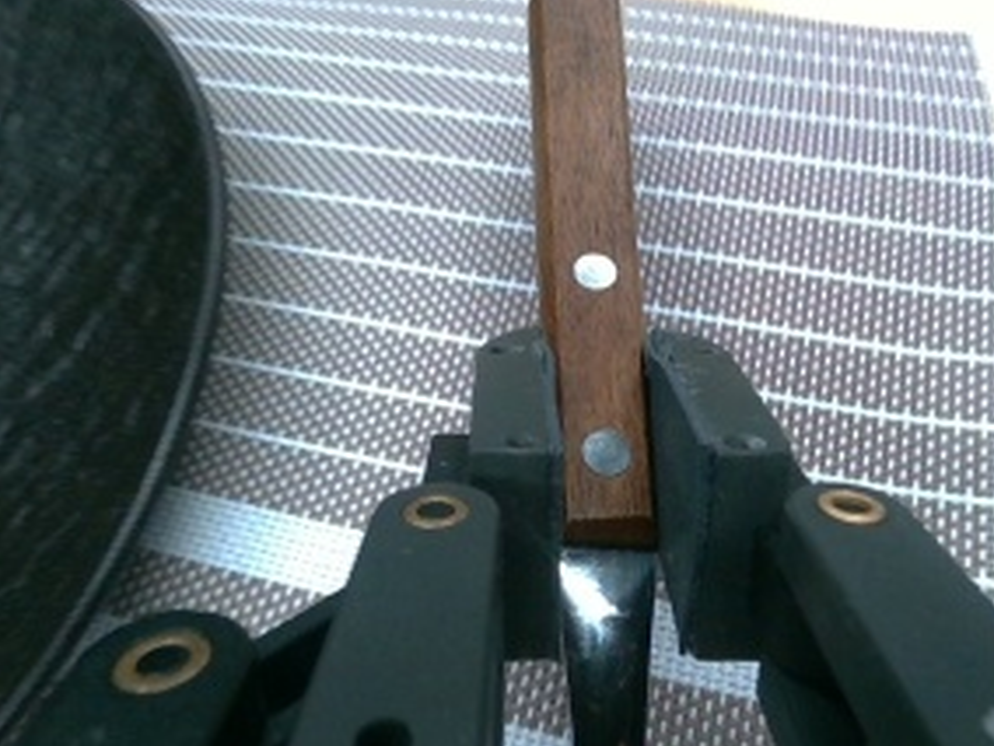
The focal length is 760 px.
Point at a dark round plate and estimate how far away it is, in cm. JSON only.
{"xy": [15, 180], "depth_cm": 14.4}
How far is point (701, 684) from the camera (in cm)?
10.8
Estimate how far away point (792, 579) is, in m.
0.07
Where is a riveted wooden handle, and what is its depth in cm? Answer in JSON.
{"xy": [582, 117], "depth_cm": 11.2}
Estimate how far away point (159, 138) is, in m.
0.13
